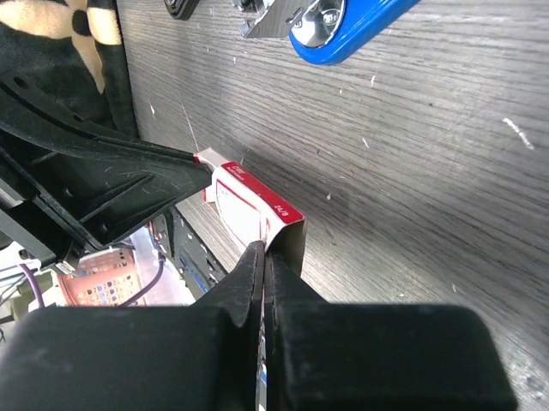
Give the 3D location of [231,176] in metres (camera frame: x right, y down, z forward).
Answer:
(-0.019, -0.016, 0.169)

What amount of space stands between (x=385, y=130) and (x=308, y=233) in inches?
2.79

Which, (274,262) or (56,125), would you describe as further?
(56,125)

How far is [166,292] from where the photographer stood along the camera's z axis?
1.831ft

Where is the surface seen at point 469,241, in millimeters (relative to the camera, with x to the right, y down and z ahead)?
(59, 10, 99)

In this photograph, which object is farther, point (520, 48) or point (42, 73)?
point (42, 73)

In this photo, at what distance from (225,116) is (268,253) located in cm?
11.8

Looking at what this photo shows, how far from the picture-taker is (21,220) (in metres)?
0.173

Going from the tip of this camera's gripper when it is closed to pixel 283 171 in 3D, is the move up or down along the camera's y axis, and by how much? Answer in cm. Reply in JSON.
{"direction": "up", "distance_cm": 3.7}

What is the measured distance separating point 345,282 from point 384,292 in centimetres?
2.4

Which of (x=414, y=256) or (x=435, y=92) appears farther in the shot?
(x=414, y=256)

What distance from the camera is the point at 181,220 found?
1.216 ft

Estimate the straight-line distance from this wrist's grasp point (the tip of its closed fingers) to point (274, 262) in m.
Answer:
0.035

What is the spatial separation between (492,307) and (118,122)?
17.02 inches

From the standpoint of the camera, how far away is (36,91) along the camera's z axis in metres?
0.184

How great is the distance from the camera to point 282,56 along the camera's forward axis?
0.149 metres

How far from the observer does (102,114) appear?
1.342 feet

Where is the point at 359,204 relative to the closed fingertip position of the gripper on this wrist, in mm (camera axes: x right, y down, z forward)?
(38, -20, -16)

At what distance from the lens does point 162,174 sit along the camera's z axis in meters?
0.199

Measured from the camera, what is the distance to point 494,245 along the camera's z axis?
0.305 feet

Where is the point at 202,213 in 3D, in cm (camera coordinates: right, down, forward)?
(-6.2, 0.4, 30.7)

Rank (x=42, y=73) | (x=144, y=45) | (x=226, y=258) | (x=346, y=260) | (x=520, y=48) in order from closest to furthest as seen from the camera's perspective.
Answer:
(x=520, y=48), (x=346, y=260), (x=226, y=258), (x=144, y=45), (x=42, y=73)

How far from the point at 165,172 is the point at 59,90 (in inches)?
10.35

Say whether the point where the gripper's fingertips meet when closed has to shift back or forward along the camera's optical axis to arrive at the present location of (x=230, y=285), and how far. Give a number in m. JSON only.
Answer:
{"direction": "back", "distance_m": 0.056}

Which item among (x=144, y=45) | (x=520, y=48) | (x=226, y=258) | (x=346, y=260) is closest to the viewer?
(x=520, y=48)

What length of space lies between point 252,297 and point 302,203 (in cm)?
8.8

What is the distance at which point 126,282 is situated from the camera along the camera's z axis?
0.844 meters
